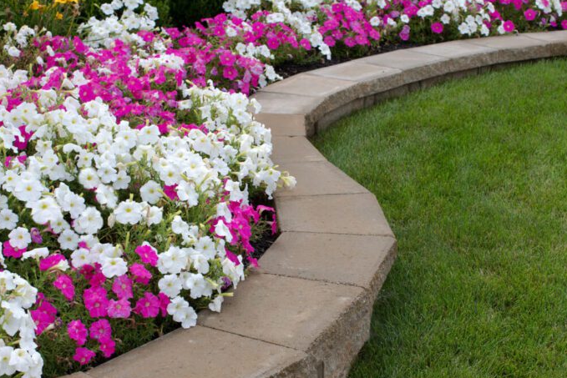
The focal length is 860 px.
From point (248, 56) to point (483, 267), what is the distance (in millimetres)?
2383

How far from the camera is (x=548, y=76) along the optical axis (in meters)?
5.65

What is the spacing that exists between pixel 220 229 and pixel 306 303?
0.35 meters

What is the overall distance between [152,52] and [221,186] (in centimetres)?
215

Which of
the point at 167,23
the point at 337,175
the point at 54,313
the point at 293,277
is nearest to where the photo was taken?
the point at 54,313

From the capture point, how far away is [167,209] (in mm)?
2844

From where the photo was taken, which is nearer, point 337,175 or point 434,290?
point 434,290

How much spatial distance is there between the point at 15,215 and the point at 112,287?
1.48ft

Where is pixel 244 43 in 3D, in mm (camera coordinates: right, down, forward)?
(-235, -868, 5193)

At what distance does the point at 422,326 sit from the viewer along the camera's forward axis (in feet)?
9.30

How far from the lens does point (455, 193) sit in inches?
152

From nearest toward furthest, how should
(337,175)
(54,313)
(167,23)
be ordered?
(54,313) < (337,175) < (167,23)

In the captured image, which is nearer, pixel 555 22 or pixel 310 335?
pixel 310 335

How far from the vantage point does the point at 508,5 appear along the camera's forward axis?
6.78 meters

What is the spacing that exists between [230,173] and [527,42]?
360 centimetres

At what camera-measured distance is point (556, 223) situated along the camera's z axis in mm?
3553

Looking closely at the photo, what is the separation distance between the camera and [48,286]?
247cm

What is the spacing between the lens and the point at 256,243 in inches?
124

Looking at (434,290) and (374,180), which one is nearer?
(434,290)

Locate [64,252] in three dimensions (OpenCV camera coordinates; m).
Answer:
(-0.69, 0.20, 2.69)

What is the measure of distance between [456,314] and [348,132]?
1.98m

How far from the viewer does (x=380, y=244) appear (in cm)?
298

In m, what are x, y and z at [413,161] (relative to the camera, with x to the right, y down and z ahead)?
(0.64, -0.13, 4.24)
